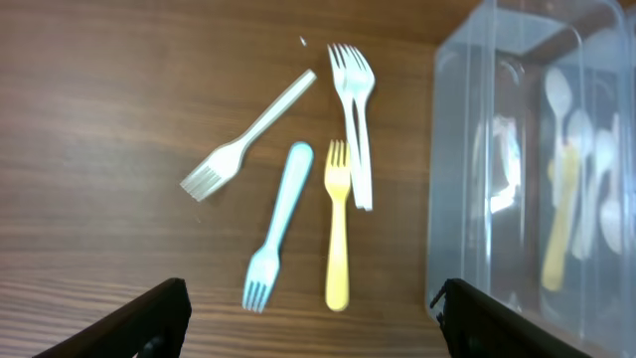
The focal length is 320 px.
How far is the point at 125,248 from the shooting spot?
278 mm

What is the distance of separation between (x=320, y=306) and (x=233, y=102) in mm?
211

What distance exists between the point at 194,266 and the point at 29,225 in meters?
0.137

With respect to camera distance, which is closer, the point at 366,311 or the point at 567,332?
the point at 366,311

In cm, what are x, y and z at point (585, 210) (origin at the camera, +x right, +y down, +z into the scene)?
(30.9, 3.5, 36.8)

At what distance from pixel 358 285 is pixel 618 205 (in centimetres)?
33.3

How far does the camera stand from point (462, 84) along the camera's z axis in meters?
0.292

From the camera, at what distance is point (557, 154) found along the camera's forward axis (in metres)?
0.367

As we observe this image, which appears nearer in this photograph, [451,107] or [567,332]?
[451,107]

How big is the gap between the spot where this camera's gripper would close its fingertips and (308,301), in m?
0.224

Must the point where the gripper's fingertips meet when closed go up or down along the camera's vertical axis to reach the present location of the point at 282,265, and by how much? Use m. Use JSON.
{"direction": "down", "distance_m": 0.046}

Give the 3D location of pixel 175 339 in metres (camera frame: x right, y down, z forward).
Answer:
(-0.039, 0.044, 0.087)

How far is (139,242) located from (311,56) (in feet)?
0.780

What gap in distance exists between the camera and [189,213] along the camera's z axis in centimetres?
29.0

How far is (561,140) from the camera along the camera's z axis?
14.55 inches

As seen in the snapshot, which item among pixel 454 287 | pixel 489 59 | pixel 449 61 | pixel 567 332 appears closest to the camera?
pixel 454 287

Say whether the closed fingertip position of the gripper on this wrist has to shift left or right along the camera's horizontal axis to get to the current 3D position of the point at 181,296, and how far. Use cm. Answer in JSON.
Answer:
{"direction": "left", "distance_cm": 3.9}

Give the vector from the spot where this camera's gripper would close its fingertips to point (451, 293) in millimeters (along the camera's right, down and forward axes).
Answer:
(39, -1, -4)

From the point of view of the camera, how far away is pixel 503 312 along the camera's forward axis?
0.070m

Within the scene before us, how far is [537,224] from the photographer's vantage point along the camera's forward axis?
0.355 metres

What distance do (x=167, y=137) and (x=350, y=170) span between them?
173mm

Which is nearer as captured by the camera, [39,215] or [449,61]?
[39,215]

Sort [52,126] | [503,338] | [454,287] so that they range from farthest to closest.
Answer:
[52,126]
[454,287]
[503,338]

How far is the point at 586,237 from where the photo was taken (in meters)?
0.365

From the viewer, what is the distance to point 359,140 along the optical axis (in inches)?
12.73

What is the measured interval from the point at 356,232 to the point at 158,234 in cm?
18.2

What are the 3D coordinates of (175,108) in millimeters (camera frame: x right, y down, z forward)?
(-132, -65, 296)
